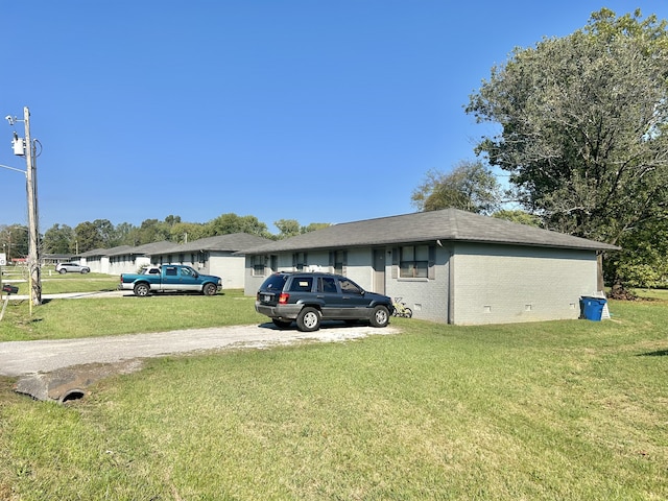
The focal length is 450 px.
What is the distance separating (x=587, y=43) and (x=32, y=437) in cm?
3154

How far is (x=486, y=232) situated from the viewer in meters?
16.8

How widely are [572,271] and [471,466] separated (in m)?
17.1

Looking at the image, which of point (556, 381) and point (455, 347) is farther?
point (455, 347)

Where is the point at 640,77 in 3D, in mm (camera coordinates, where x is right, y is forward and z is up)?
(16018, 23625, 9033)

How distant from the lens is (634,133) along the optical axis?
952 inches

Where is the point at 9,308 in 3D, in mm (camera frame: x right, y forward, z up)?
(-13561, 18906, -2424)

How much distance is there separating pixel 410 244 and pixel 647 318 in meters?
10.1

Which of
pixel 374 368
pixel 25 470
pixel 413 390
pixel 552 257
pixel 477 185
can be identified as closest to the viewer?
pixel 25 470

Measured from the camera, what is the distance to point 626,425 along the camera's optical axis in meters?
5.46

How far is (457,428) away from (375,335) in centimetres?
726

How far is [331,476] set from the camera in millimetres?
3971

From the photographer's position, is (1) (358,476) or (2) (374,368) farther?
(2) (374,368)

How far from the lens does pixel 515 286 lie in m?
17.0

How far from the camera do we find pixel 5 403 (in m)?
5.19

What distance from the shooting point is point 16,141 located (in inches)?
784

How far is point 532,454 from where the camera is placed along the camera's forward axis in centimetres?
450

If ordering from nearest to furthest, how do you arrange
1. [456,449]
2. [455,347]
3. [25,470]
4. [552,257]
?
[25,470] < [456,449] < [455,347] < [552,257]

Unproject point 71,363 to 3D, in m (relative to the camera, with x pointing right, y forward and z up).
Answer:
(-4.77, 8.20, -2.06)

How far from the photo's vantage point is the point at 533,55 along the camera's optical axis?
2845 cm

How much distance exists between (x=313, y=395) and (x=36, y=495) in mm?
3510

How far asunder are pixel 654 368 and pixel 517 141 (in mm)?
22443

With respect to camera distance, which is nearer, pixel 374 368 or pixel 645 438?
pixel 645 438
